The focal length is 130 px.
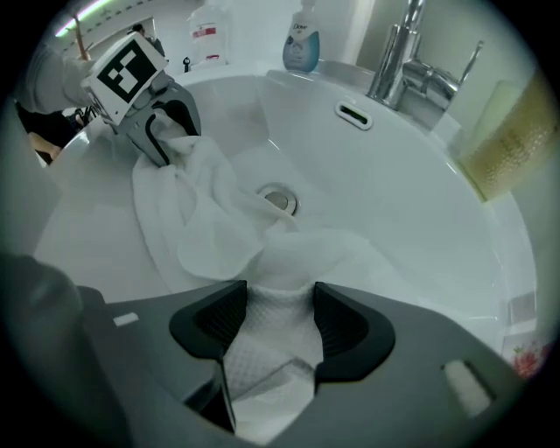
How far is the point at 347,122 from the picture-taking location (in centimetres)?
12.3

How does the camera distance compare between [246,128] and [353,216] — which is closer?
[353,216]

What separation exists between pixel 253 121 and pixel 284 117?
91 millimetres

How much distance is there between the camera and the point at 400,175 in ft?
0.32

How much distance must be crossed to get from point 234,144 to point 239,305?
27.9 centimetres

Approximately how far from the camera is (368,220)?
0.449 feet

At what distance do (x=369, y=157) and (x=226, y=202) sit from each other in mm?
172

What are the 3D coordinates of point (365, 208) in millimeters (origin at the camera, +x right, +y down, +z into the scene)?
(98, -11, 138)

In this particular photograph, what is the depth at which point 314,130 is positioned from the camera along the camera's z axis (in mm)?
161

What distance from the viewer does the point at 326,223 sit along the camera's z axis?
17.2 centimetres

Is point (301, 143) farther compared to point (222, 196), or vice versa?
point (301, 143)

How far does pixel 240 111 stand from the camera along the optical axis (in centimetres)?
23.6

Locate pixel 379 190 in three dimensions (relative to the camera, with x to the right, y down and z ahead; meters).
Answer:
(0.104, -0.029, 0.119)

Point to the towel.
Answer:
(202, 210)

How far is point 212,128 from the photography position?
228mm

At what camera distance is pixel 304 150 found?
0.19 metres

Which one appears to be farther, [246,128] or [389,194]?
[246,128]

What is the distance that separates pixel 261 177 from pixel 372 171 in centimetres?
15.8
